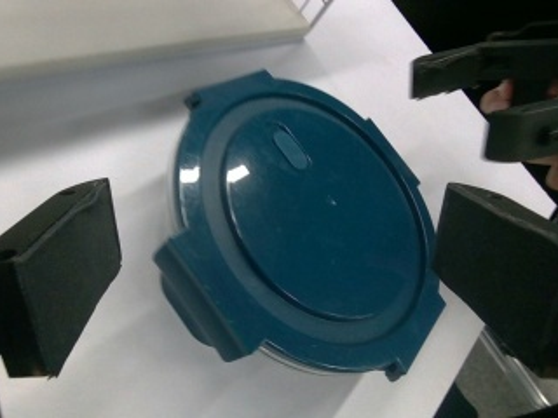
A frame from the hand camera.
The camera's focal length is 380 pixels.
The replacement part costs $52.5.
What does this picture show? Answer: A round container with a dark blue lid and side clips sits on a white surface, with black gripper fingers at the edges of the view.
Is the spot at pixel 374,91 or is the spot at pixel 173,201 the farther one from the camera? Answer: the spot at pixel 374,91
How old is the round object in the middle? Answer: The photo can't show how old it is.
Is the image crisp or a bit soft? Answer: A bit soft and grainy
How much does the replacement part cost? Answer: The replacement part costs $52.5.
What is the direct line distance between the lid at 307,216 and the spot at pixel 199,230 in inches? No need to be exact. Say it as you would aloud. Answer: two inches
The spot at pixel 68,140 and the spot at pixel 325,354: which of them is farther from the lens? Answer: the spot at pixel 68,140
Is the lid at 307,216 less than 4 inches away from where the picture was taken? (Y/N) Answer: N
